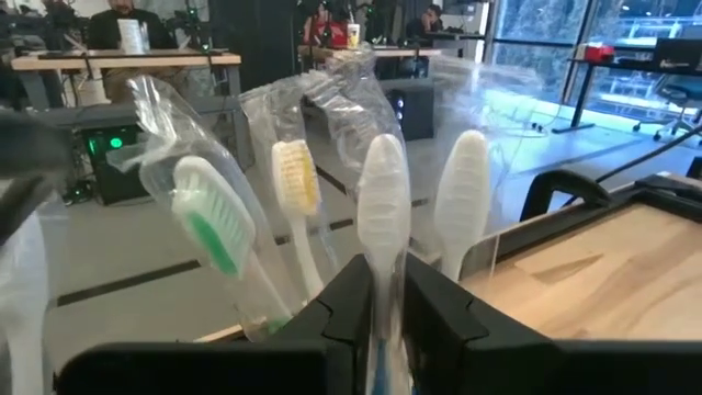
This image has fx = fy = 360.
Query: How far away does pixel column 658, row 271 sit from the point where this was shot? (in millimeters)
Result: That's 360 millimeters.
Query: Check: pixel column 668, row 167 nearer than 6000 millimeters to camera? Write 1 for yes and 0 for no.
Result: 1
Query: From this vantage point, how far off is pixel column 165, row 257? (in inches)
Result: Close to 72.6 inches.
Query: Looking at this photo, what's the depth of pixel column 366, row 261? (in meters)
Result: It's about 0.094 meters away.
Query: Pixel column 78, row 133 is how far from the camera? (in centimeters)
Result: That's 217.6 centimeters.
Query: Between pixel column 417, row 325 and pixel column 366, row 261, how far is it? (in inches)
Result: Straight line: 0.8 inches.
